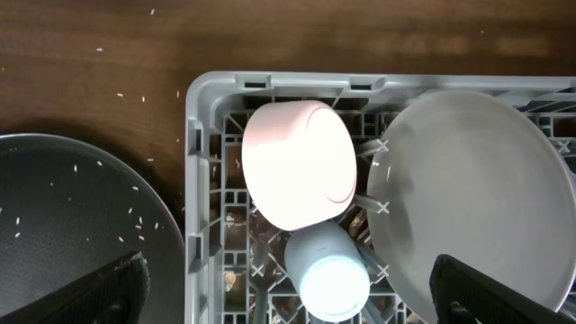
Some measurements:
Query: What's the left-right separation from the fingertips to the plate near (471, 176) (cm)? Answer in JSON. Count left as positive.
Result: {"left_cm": -13.6}
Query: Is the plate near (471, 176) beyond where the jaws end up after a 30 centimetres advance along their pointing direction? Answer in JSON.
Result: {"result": false}
